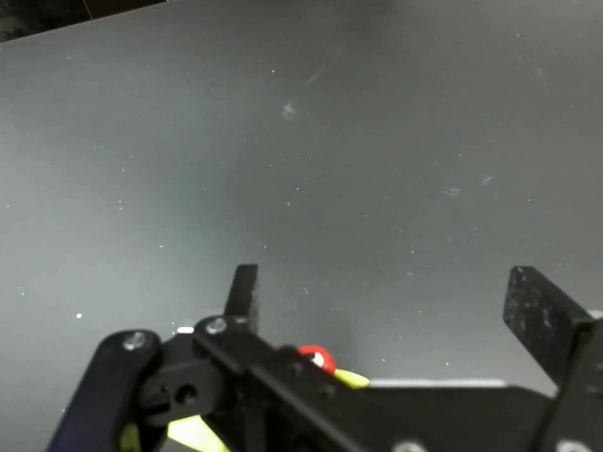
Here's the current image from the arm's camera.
### Can you tell how far point x=9, y=253 is from the camera? Measure in centimetres. Round it.
28

### If I'm looking through this camera, how far away is point x=36, y=275? Measure in centimetres. Round it.
28

### Find out if point x=238, y=221 is farther than 60 cm from the camera
True or false?
false

